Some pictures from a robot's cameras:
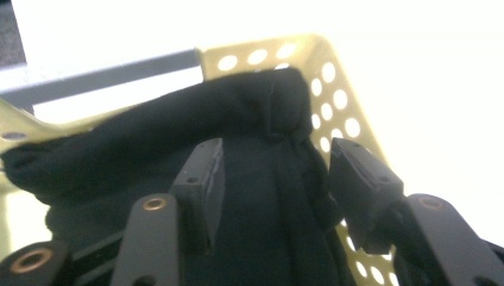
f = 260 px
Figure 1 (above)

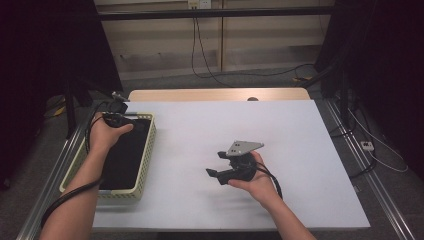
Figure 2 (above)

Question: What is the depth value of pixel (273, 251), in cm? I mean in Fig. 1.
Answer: 14.9 cm.

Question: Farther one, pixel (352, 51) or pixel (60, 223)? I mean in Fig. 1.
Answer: Pixel (352, 51).

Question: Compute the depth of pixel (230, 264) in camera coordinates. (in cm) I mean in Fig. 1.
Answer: 14.5 cm.

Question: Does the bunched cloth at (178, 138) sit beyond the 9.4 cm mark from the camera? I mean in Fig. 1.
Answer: Yes.

